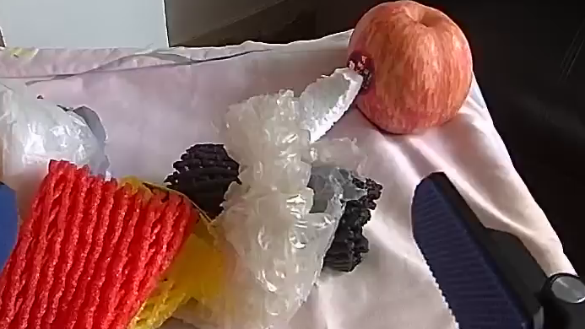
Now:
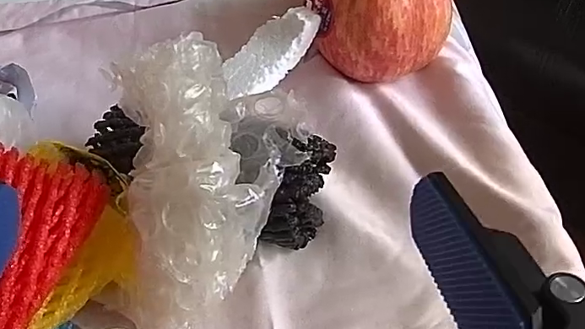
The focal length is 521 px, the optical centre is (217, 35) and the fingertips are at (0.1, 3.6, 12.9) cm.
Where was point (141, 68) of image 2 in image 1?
[247, 117]
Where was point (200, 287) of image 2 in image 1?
[284, 296]
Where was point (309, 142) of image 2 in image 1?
[365, 181]
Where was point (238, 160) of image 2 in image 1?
[312, 194]
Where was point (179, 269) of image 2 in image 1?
[270, 281]
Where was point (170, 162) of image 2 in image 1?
[263, 194]
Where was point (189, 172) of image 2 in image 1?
[280, 202]
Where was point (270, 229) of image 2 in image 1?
[331, 252]
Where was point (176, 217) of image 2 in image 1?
[270, 238]
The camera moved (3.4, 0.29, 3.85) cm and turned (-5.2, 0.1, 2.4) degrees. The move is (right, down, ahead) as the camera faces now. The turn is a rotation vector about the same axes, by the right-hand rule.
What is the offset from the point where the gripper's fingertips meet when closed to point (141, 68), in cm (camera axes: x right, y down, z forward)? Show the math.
Match in image 1: (247, 117)
Lens distortion: small
Corrected for the turn = (247, 117) rotated by (5.2, -0.1, -2.4) degrees = (248, 68)
Parallax in x = 248 - 141 = 107 px
Pixels from centre = 248 - 217 = 31 px
Depth = (focal length * move right - pixels from centre * move ahead) / parallax = (521 * 3.4 - 31 * 3.85) / 107 = (1771.4 - 119.35) / 107 = 1652.05 / 107 = 15.4 cm
Right of the camera = (x - centre x) * depth / focal length = (141 - 217) * 15.4 / 521 = -2.2 cm
Down from the camera = (y - centre y) * depth / focal length = (68 - 35) * 15.4 / 521 = 1.0 cm
Offset = (right, down, depth) - fingertips = (-2.2, 1.0, 15.4) - (0.1, 3.6, 12.9) = (-2.3, -2.6, 2.5) cm
Between the fingers? no
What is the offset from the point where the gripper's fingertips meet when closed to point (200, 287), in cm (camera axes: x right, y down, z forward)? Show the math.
Match in image 1: (284, 296)
Lens distortion: too large to triangulate
Estimated depth: about 14.8 cm
Right of the camera: about -0.5 cm
Down from the camera: about 7.8 cm
Offset = (right, down, depth) - fingertips = (-0.5, 7.8, 14.8) - (0.1, 3.6, 12.9) = (-0.6, 4.2, 1.9) cm
Between the fingers? no
